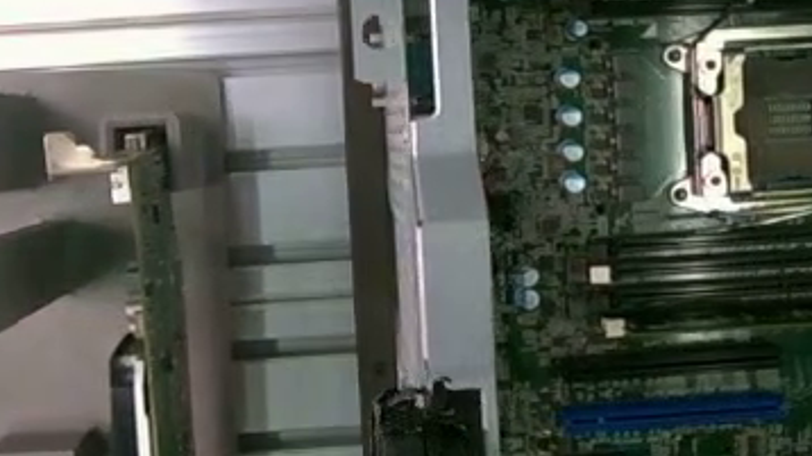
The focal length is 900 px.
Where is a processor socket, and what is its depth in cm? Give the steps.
Position in the image: (792, 105)
Edge pixels: (787, 28), (794, 207)
Size in the image = sqrt((794 - 787)^2 + (207 - 28)^2) = 179 px
Physical size: about 7.3 cm
Distance = focal length * physical size / size in the image = 900 * 7.3 / 179 = 36.7 cm
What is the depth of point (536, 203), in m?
0.361
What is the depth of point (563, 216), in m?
0.361
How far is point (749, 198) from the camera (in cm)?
36.0
